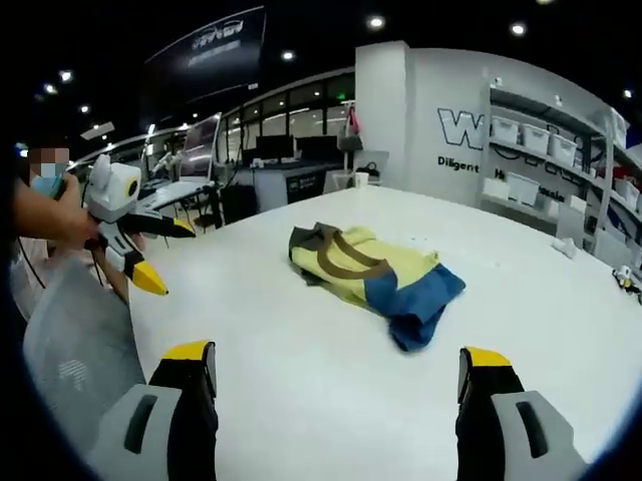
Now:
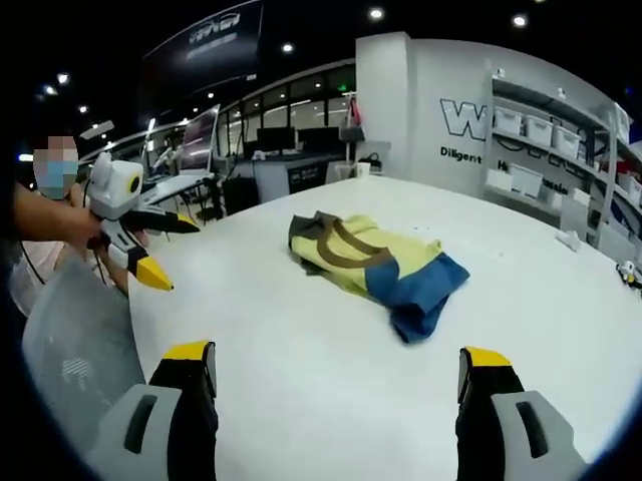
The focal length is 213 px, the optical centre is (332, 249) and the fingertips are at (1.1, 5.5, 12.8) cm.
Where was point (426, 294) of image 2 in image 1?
[424, 304]
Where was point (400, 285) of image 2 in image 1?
[399, 295]
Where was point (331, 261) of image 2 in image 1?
[331, 272]
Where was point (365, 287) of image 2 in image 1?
[364, 297]
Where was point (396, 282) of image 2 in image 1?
[394, 293]
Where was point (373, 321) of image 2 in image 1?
[372, 330]
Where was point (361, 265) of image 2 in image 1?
[360, 276]
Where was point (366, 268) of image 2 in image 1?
[365, 279]
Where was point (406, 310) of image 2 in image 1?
[404, 320]
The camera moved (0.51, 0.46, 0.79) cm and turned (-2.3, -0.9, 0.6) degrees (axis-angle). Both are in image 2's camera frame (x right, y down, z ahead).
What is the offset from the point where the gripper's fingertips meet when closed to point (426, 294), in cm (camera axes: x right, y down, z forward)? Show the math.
In image 1: (424, 304)
Lens distortion: small
With the camera's turn undone = (424, 304) rotated by (2.3, 0.9, -0.6) degrees = (428, 294)
Parallax in x = 428 - 426 = 2 px, too small to triangulate
Depth ≈ 24.3 cm
Right of the camera ≈ 11.8 cm
Down from the camera ≈ 5.5 cm
From the fingertips = (right, down, depth) - fingertips = (11.8, 5.5, 24.3) - (1.1, 5.5, 12.8) = (10.7, 0.0, 11.5) cm
Would the fingertips close on that exact spot? no
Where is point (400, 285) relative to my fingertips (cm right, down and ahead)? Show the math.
In image 1: (399, 295)
Lens distortion: small
With the camera's turn undone = (399, 295) rotated by (2.3, 0.9, -0.6) degrees = (403, 286)
Parallax in x = 403 - 400 = 3 px, too small to triangulate
Depth ≈ 26.7 cm
Right of the camera ≈ 9.0 cm
Down from the camera ≈ 4.6 cm
From the fingertips = (right, down, depth) - fingertips = (9.0, 4.6, 26.7) - (1.1, 5.5, 12.8) = (7.9, -0.9, 13.9) cm
Would the fingertips close on that exact spot? no
